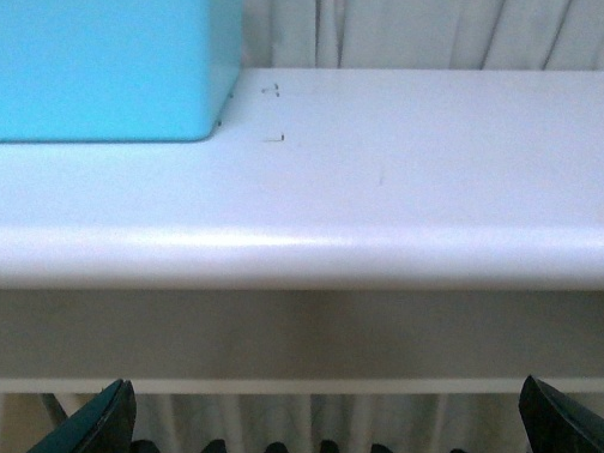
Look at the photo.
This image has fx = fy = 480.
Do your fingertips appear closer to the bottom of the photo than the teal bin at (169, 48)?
Yep.
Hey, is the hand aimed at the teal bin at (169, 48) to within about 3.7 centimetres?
Nope.
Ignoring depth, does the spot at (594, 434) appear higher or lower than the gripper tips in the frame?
Lower.
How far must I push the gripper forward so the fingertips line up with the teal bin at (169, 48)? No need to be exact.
~23 centimetres.
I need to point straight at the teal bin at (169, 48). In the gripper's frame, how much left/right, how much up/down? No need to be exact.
Left by 7 centimetres, then up by 5 centimetres.
